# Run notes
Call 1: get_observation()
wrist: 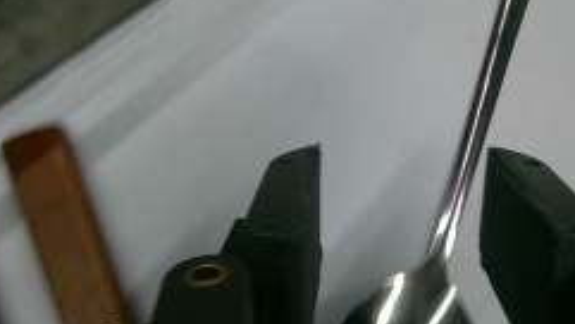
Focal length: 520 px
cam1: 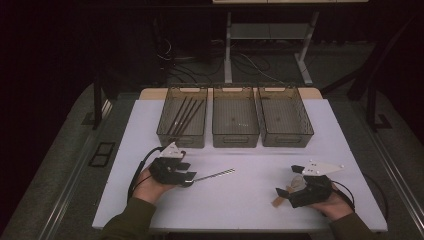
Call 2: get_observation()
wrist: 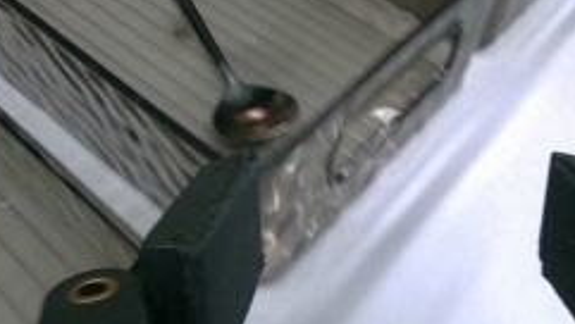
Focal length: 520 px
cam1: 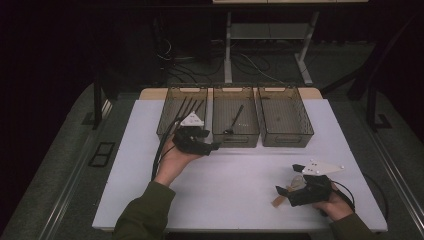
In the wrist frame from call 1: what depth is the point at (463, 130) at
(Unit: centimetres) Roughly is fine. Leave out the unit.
16
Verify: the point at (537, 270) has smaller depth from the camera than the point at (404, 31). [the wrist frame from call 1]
yes
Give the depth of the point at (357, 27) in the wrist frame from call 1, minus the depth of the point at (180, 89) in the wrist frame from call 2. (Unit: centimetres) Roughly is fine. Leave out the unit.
-8
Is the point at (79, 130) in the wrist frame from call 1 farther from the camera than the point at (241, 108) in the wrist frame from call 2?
no
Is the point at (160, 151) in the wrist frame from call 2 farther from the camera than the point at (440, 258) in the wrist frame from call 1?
yes
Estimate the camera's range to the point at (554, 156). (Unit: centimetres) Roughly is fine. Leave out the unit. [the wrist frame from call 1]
15
